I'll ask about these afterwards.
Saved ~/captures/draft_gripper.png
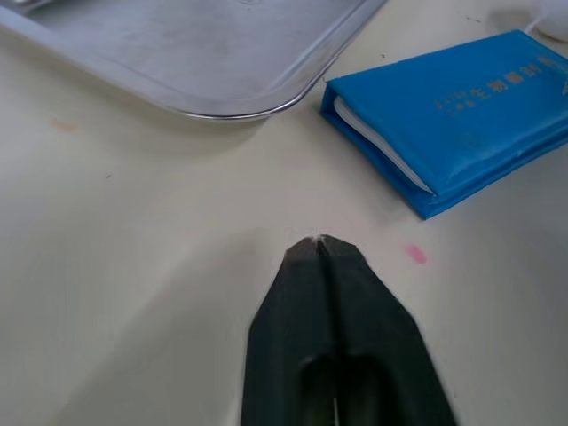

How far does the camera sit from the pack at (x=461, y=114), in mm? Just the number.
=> 172
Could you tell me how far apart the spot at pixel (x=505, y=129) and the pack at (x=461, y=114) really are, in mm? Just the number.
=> 22
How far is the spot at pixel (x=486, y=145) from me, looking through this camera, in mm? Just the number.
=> 161
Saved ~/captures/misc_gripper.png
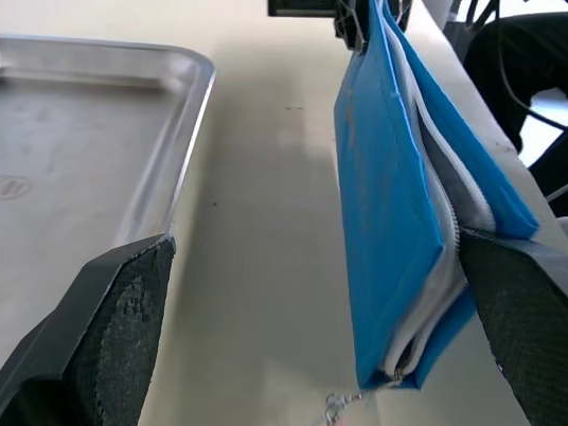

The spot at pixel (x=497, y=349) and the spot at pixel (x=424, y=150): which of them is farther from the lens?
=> spot at pixel (x=424, y=150)
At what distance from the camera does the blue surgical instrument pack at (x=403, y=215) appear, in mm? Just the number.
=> 102
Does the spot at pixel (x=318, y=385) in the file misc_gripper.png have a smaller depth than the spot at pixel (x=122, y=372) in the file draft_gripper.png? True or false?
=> false
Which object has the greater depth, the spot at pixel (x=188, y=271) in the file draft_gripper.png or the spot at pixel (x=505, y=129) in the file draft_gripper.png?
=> spot at pixel (x=505, y=129) in the file draft_gripper.png
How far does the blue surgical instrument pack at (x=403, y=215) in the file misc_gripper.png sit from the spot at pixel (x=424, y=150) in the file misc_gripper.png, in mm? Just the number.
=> 20
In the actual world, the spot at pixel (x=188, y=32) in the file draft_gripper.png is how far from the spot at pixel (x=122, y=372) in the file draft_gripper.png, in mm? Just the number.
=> 202
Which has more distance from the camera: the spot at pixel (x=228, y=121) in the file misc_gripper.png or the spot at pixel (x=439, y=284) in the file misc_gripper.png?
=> spot at pixel (x=228, y=121) in the file misc_gripper.png
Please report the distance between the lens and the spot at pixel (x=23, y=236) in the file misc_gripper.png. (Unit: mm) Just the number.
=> 206
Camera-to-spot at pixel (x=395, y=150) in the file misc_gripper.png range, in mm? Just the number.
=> 114
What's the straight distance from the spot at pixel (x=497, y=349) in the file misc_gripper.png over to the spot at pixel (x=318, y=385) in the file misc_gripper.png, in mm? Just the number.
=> 85
